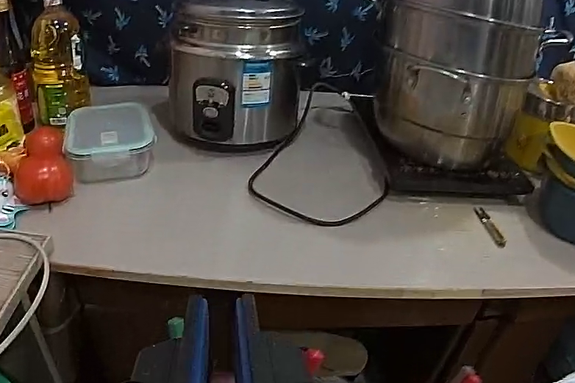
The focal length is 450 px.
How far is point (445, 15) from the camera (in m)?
0.547
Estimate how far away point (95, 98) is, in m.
1.038
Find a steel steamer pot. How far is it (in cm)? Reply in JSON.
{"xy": [238, 52], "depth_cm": 69.9}
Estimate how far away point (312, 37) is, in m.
0.969
